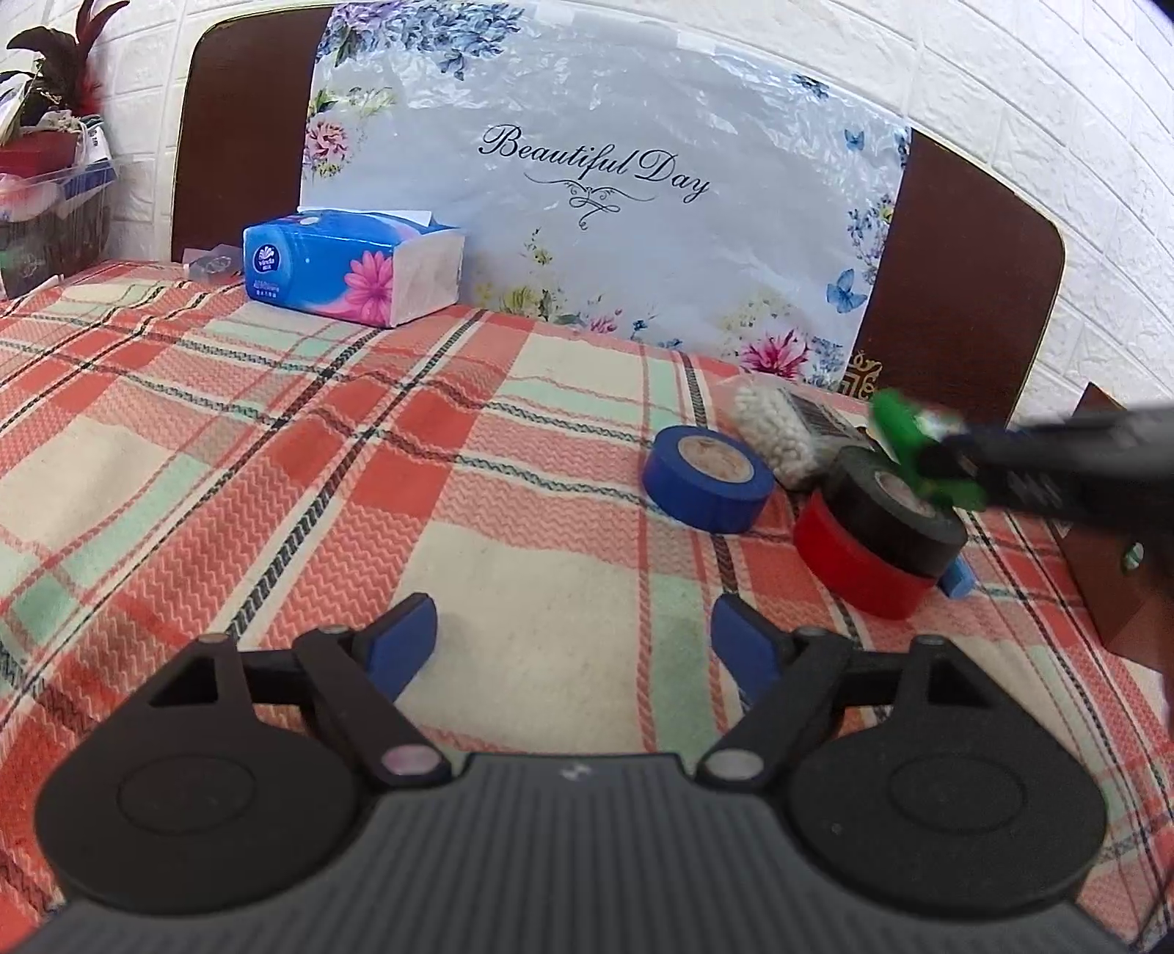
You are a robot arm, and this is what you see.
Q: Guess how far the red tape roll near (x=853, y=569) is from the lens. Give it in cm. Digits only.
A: 19.4
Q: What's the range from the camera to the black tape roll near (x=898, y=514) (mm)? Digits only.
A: 193
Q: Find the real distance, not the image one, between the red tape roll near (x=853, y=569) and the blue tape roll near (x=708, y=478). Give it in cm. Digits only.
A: 7.1
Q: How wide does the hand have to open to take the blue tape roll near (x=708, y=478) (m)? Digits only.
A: 0.053
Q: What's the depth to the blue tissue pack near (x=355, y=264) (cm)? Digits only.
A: 30.0
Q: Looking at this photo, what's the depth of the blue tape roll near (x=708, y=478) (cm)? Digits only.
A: 21.7
